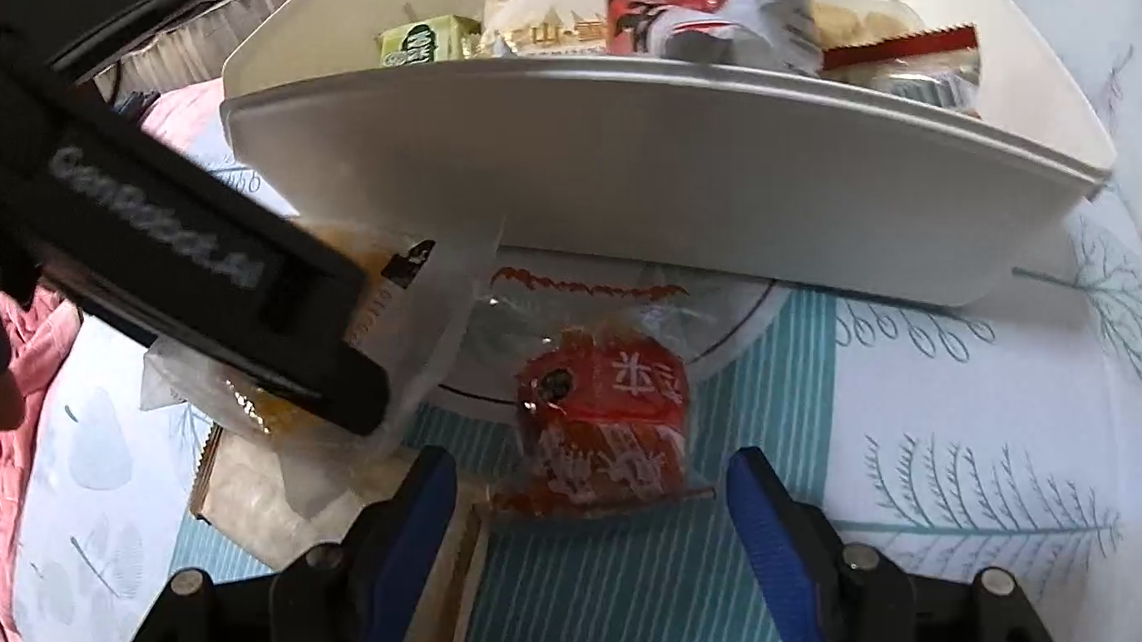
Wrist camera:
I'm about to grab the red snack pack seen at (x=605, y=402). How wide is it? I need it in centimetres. 4.2 cm wide.
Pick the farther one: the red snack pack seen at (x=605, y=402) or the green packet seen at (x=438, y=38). the green packet
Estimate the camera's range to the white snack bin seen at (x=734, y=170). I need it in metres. Looks like 0.126 m.
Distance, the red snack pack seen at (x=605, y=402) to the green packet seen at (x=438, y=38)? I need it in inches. approx 6.6 in
